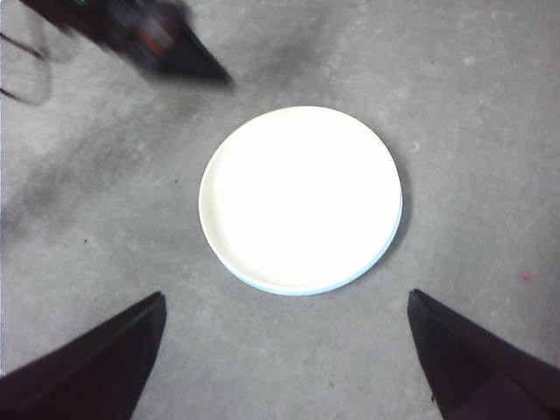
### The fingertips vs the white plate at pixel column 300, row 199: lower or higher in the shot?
Lower.

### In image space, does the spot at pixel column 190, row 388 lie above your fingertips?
No.

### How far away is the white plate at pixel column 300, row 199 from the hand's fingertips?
304 mm.

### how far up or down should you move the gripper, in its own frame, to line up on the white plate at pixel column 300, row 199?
Down 71 mm.

